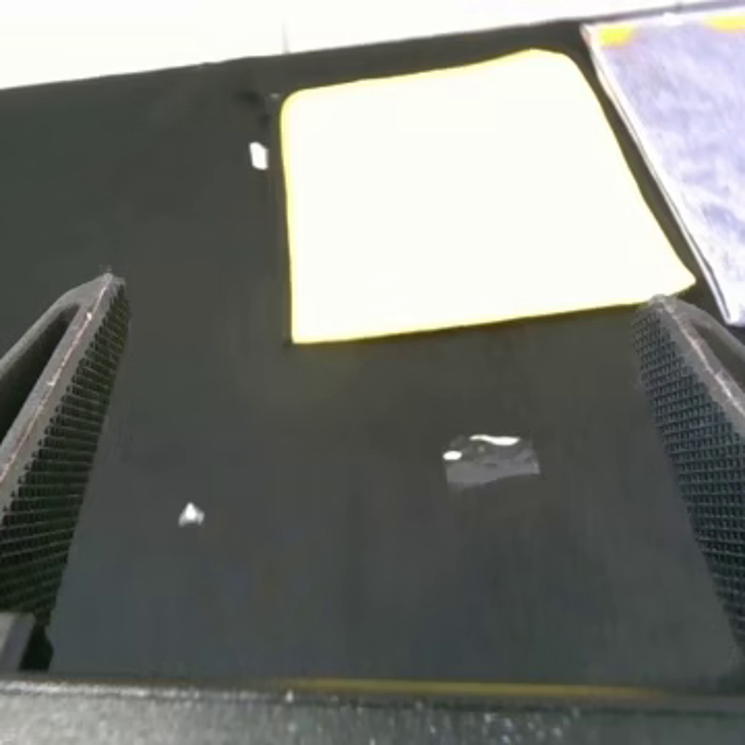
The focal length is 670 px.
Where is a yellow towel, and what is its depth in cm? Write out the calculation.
Pixel: (466, 197)
Edges: (286, 217), (629, 170)
Size in pixels = sqrt((629 - 286)^2 + (217 - 170)^2) = 346 px
Physical size ≈ 28.8 cm
Depth = focal length * physical size / size in pixels = 670 * 28.8 / 346 = 55.8 cm
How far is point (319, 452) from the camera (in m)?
0.443
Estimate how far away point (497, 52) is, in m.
0.636
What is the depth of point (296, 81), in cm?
63.8
